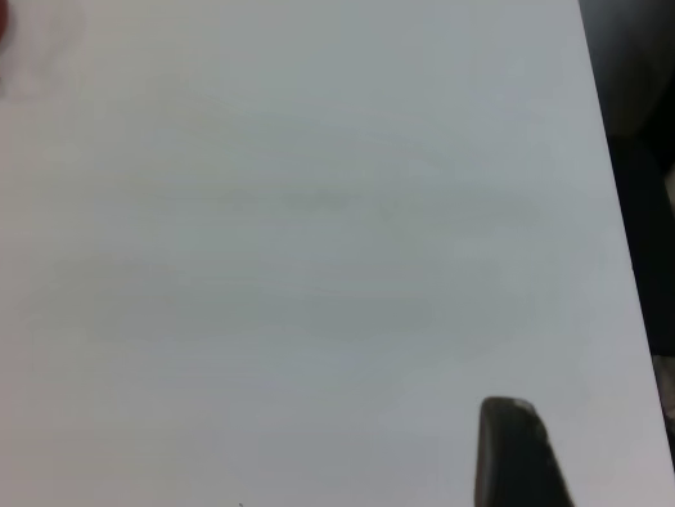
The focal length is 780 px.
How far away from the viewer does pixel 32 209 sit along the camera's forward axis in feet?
1.722

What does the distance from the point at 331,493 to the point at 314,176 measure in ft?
0.713

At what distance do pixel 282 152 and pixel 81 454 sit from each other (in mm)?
242

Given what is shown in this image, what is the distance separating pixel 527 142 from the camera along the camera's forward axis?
579 millimetres

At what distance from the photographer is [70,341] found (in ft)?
1.584

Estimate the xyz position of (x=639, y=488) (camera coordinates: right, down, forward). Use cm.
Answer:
(17.5, 13.6, 46.2)

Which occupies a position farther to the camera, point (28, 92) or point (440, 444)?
point (28, 92)

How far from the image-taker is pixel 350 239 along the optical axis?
0.530m

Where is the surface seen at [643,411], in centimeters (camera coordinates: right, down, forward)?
(18.7, 9.6, 48.5)

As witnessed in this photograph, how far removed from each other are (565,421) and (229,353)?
0.208 m

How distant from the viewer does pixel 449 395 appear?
48.2cm

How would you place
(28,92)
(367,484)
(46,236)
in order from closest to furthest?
(367,484) → (46,236) → (28,92)

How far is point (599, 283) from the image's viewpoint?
0.526 m

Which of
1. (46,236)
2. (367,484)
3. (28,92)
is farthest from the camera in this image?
(28,92)

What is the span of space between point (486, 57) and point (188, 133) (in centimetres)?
24.2

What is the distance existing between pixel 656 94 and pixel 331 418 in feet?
2.770

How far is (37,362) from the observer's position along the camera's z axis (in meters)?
0.475

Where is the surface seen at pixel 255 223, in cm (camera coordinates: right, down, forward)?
(-5.6, -2.1, 53.2)

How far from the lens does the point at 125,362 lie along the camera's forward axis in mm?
479

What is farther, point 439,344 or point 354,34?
point 354,34

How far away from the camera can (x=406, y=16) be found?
0.633 metres

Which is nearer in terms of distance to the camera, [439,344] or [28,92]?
[439,344]

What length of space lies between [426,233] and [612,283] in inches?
5.03
